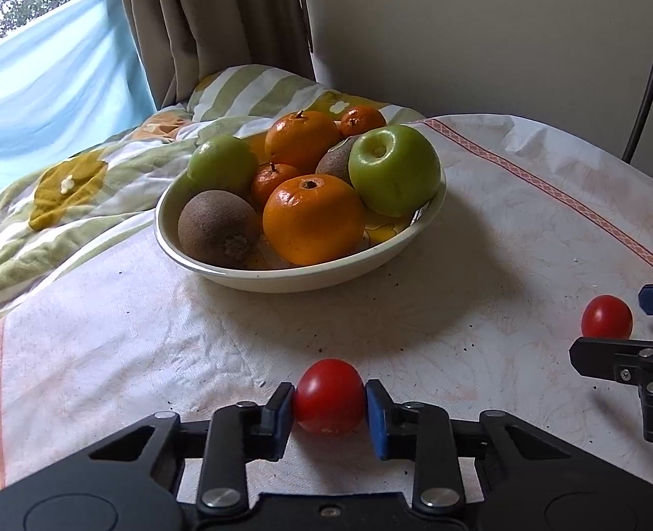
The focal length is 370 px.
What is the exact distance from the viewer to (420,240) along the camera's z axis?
9.33 inches

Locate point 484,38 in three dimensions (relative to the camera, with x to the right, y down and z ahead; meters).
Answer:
(0.370, -0.556, 0.707)

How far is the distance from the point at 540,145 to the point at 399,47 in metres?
0.829

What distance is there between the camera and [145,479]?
0.059 meters

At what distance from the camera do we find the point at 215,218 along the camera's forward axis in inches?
8.22

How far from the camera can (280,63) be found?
1.278 m

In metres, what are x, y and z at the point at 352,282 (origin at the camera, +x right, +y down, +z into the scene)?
(0.015, 0.010, 0.214)

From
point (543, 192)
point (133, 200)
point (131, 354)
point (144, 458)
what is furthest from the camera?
point (133, 200)

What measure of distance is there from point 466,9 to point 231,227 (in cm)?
87.2

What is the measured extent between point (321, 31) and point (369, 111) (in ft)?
3.823

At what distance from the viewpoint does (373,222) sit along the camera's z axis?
0.709ft

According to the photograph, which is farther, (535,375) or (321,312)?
(321,312)

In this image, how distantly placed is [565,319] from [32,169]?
1.575 m

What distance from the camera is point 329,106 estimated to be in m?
0.868

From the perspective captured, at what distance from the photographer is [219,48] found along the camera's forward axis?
3.351ft

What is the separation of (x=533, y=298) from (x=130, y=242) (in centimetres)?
29.8

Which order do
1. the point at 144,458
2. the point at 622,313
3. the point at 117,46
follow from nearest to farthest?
the point at 144,458 → the point at 622,313 → the point at 117,46

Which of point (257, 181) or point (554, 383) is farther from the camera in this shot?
point (257, 181)

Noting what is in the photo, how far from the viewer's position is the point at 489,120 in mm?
350

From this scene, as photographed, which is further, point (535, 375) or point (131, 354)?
point (131, 354)

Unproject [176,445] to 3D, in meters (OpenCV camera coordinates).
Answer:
(-0.041, 0.047, 0.085)

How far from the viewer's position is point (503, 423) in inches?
3.37

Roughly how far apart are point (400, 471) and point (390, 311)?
0.285ft
